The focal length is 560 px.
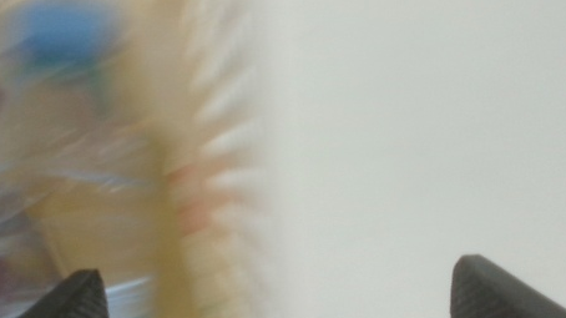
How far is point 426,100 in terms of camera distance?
0.317 m

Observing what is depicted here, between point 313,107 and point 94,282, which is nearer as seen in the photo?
point 94,282

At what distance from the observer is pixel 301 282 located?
0.995 feet

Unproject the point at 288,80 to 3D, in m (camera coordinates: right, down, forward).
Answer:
(0.003, -0.043, 0.307)

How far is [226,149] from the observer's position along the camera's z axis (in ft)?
0.986

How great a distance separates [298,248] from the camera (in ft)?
0.996

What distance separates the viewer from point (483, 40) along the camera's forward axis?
32.2 cm

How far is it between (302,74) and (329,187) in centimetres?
6.4

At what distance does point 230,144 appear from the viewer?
0.301 m

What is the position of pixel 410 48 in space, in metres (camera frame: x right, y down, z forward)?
(0.071, -0.062, 0.317)

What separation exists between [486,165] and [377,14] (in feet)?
0.343

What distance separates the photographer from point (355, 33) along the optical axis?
0.313 meters

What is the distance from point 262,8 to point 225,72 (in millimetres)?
41

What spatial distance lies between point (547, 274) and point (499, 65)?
12.2 cm

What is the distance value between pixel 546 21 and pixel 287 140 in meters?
0.165

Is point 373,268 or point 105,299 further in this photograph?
point 373,268

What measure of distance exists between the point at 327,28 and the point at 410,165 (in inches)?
3.49

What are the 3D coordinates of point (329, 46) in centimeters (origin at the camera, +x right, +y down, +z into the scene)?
(2.6, -6.2, 31.1)

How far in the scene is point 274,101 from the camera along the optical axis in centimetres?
30.6

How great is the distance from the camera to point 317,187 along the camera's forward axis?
307 mm
